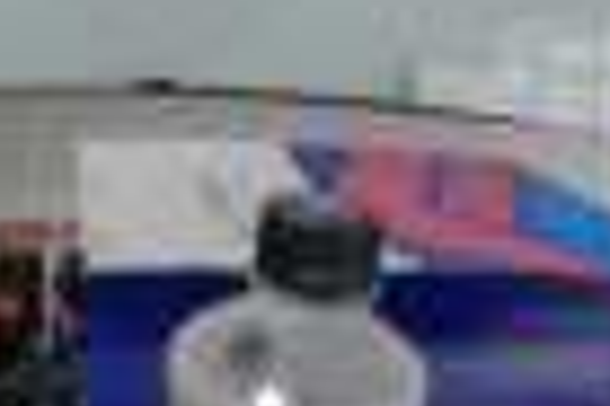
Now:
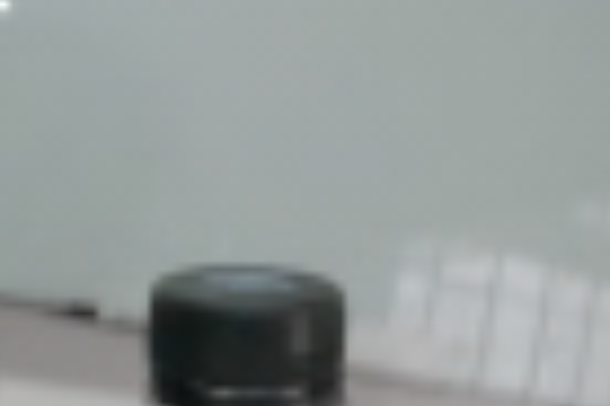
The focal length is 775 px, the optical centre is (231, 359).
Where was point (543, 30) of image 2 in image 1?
out of view
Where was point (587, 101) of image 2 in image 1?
out of view
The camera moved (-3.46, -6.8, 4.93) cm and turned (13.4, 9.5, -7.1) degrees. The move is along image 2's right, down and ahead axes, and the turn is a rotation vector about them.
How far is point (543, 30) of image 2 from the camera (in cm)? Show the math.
In image 1: out of view, so can't triangulate
Depth by eye ≈ 89.7 cm
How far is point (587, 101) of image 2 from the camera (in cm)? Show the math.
In image 1: out of view, so can't triangulate
Depth by eye ≈ 93.1 cm
